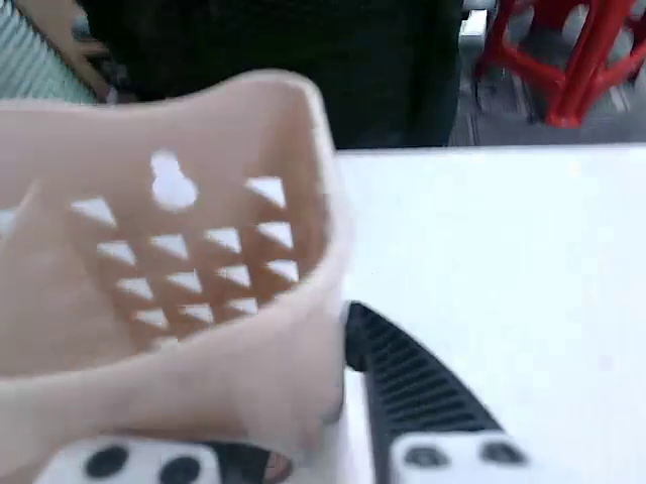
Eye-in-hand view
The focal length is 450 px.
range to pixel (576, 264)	234 mm
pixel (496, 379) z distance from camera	210 mm
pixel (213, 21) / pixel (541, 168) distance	362 mm
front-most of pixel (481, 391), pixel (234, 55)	pixel (481, 391)
